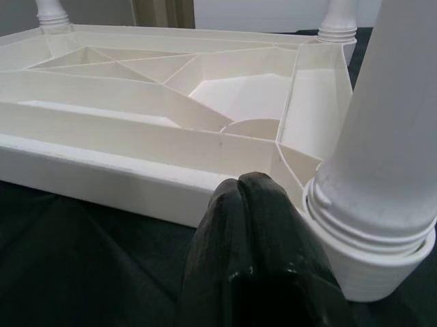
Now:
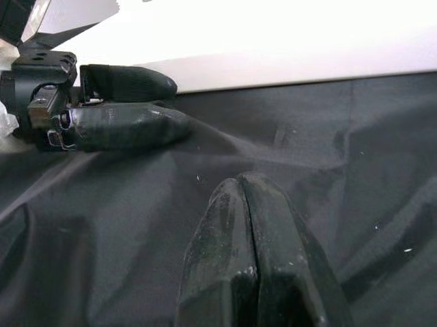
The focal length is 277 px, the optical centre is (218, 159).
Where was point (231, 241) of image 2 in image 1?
on the gripper
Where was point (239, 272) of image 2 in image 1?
on the gripper
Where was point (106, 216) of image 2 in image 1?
out of view
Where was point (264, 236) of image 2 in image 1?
on the gripper
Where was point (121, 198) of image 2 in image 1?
out of view
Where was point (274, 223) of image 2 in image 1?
on the gripper
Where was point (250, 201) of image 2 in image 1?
on the gripper
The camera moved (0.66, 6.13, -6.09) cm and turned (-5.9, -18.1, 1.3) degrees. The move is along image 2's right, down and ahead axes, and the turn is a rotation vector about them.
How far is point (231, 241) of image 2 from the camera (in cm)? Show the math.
Same point in image 1: it moves with the camera, so can't triangulate
Estimated depth ≈ 6.1 cm
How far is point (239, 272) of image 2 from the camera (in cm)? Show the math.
Same point in image 1: it moves with the camera, so can't triangulate
Estimated depth ≈ 5.5 cm
